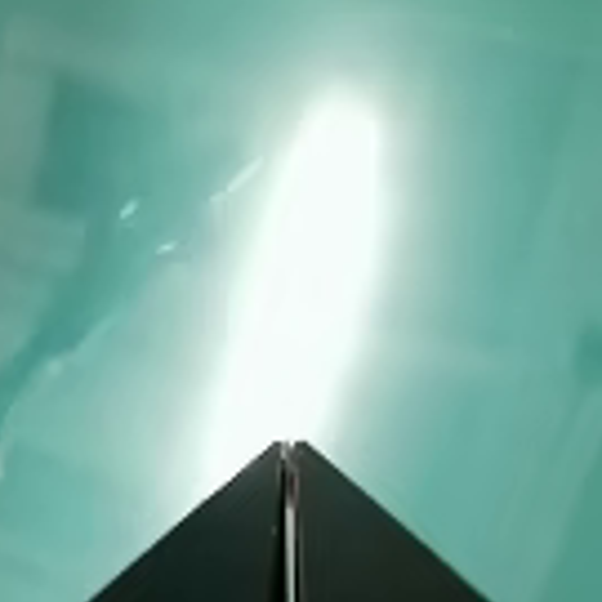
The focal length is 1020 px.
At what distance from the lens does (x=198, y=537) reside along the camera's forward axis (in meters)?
0.127

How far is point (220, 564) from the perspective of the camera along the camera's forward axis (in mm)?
120

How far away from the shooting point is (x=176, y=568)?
11.8 centimetres

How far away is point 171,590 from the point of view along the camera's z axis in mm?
112

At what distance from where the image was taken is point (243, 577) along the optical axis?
0.117 meters

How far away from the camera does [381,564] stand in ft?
0.402

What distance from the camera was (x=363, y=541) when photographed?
5.08 inches

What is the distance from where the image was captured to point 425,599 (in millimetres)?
114

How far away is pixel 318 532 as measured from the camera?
0.136m
